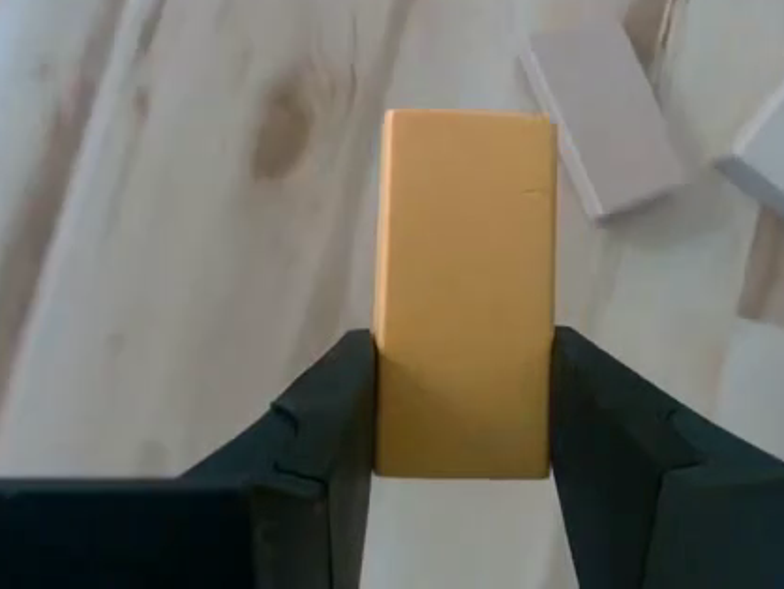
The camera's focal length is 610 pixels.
In the real world, how wide is the orange block?
[A] 1 in [B] 2 in
Answer: A
